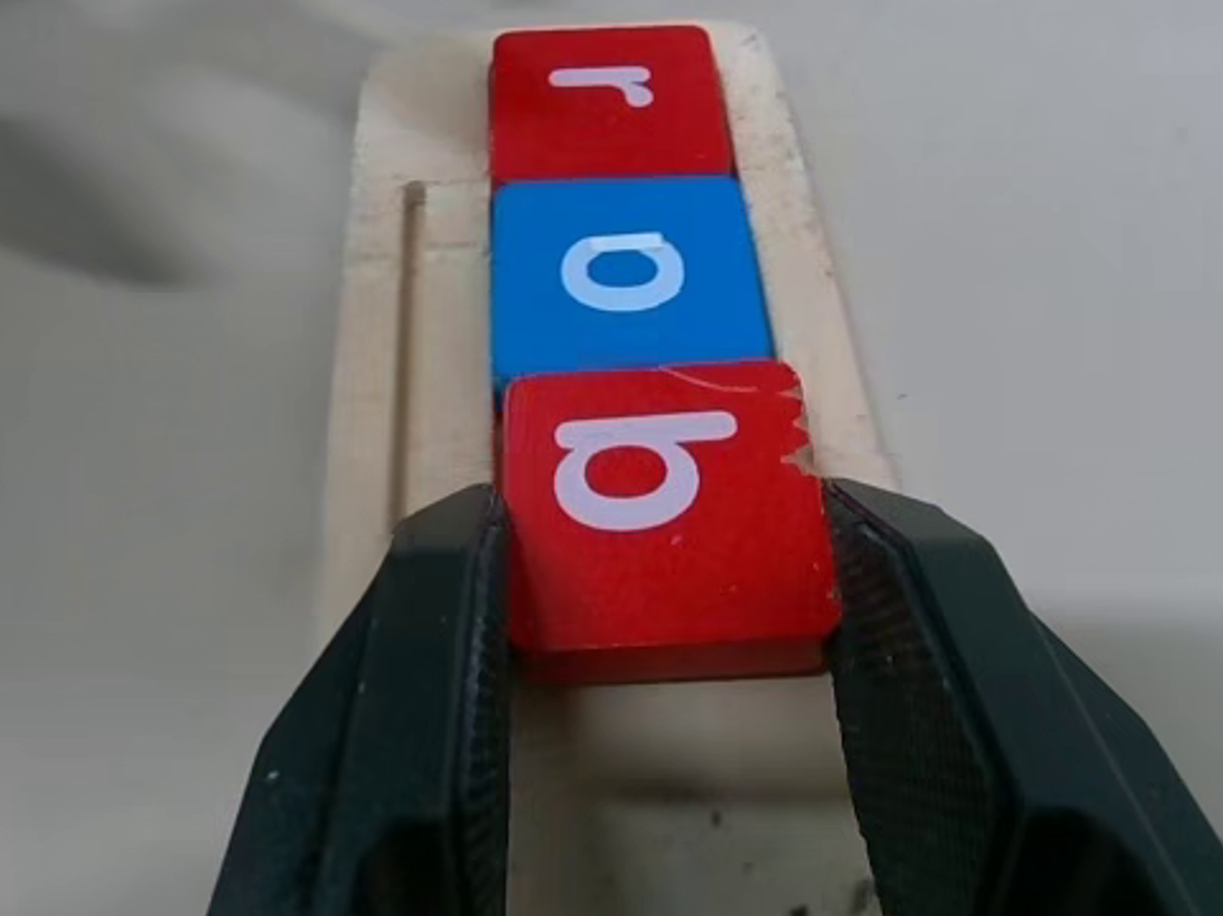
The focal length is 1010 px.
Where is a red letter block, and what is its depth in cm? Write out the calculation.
Location: (669, 558)
Opposite edges: (659, 370), (678, 677)
Span in the image = sqrt((678 - 659)**2 + (677 - 370)**2) = 308 px
Real span ~ 3.0 cm
Depth = focal length * real span / span in the image = 1010 * 3.0 / 308 = 9.8 cm
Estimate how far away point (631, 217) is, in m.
0.123
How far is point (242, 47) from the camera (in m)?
0.159
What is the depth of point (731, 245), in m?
0.120
